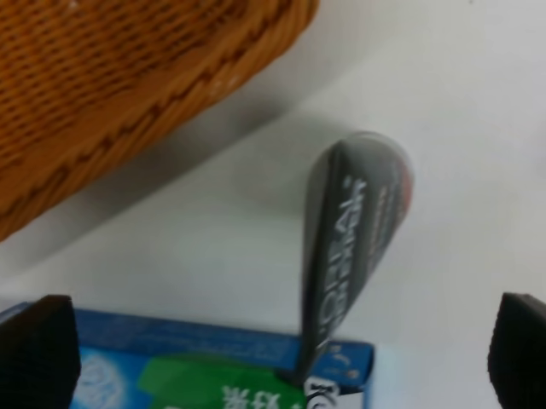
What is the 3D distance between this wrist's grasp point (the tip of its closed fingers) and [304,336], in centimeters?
3.9

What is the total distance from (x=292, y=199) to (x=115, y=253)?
0.123m

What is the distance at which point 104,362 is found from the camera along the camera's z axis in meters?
0.294

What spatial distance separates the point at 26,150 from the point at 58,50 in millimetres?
64

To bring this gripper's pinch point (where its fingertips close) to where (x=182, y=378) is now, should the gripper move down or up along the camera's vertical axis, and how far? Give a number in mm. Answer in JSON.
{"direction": "down", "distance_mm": 62}

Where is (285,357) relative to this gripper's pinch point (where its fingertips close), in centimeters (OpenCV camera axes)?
(0.3, 5.0, 16.0)

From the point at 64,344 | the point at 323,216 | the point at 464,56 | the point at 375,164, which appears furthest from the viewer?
the point at 464,56

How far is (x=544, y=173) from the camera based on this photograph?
0.791ft

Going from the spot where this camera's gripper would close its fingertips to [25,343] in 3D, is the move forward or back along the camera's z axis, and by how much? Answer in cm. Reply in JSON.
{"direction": "back", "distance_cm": 2.9}

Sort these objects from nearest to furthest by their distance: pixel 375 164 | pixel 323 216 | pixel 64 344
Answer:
pixel 64 344, pixel 323 216, pixel 375 164

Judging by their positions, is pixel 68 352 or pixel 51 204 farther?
pixel 51 204

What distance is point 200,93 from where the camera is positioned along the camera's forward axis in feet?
0.610

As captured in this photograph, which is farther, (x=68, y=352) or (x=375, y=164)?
(x=375, y=164)

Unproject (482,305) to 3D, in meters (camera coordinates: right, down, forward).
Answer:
(0.108, 0.050, 0.266)

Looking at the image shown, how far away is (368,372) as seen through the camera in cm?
26.6

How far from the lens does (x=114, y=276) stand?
0.331 metres

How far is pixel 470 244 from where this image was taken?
0.851 ft

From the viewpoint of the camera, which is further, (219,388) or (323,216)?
(219,388)

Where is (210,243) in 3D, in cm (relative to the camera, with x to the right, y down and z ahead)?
(-3.6, 2.1, 30.4)

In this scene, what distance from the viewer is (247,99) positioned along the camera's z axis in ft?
0.900

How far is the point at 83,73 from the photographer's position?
0.283m

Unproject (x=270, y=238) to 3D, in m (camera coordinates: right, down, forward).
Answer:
(-0.001, 0.017, 0.292)

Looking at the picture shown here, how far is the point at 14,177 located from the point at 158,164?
0.278ft

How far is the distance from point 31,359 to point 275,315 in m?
0.219

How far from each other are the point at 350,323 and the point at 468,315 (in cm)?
6.3

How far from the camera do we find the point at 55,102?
291mm
